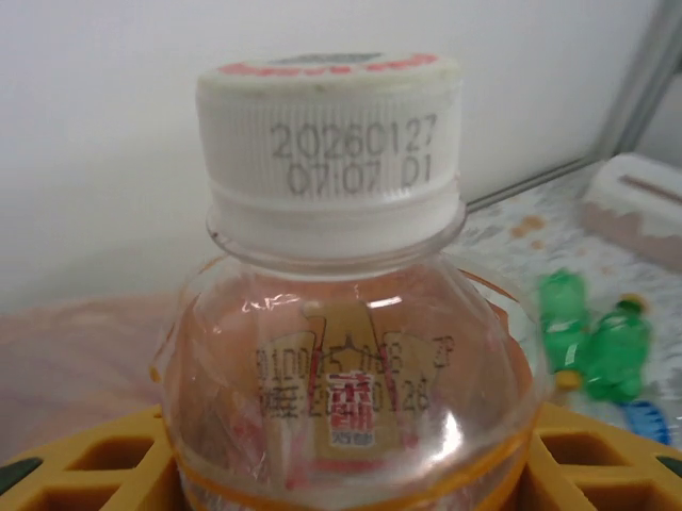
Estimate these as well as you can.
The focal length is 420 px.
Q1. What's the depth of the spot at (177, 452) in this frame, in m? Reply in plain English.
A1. The range from the camera to the spot at (177, 452) is 0.064m.

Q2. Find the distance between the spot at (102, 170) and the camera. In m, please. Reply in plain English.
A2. Looking through the camera, the spot at (102, 170) is about 0.475m away.

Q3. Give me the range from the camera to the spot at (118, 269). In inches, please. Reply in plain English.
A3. From where the picture was taken, the spot at (118, 269) is about 22.4in away.

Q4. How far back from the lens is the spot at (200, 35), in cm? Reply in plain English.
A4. The z-distance from the camera to the spot at (200, 35) is 42.9cm.

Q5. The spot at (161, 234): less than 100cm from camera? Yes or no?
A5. yes

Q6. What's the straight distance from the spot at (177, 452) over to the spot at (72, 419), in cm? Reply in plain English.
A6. A string stretched from the spot at (177, 452) to the spot at (72, 419) would measure 35.6cm.

